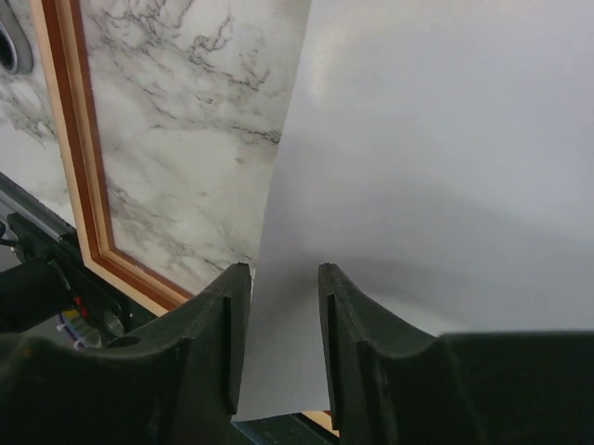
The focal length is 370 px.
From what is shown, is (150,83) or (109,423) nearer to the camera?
(109,423)

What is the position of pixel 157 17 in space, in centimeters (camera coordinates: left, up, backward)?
(7.7, 11.2, -19.4)

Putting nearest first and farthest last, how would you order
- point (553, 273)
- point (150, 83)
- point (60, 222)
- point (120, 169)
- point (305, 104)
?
1. point (553, 273)
2. point (305, 104)
3. point (150, 83)
4. point (120, 169)
5. point (60, 222)

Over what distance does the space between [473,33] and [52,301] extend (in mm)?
414

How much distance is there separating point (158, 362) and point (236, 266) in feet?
0.282

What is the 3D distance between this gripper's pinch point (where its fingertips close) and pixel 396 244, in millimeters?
51

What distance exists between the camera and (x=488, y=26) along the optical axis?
4.71 inches

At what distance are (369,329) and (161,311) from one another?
23.4 centimetres

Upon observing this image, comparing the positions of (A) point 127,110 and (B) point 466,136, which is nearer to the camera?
(B) point 466,136

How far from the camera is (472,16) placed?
0.121 meters

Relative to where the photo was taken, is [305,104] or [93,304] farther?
[93,304]

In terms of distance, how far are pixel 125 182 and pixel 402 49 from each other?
0.710 feet

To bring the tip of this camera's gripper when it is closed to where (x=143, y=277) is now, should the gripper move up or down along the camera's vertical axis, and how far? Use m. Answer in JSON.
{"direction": "down", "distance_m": 0.024}

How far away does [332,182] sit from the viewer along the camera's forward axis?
0.165 meters

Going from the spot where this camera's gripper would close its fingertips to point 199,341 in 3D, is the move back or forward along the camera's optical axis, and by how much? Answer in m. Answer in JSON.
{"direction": "back", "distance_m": 0.075}

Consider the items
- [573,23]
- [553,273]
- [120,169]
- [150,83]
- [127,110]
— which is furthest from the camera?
[120,169]

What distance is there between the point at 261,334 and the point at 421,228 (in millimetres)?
90

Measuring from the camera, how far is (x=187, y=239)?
0.837 ft

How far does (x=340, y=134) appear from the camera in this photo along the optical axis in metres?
0.156

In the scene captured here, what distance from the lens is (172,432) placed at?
6.4cm

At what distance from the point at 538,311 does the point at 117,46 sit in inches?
10.31

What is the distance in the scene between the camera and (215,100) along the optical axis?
0.638 ft

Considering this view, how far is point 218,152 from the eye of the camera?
20.7cm

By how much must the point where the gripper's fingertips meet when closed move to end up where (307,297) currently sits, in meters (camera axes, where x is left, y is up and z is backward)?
(-0.010, -0.017, -0.036)

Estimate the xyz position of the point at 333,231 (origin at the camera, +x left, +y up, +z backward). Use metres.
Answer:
(-0.016, -0.003, -0.172)

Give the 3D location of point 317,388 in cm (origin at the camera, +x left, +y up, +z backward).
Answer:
(-1.0, -8.7, -19.2)

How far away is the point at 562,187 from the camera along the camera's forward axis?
124mm
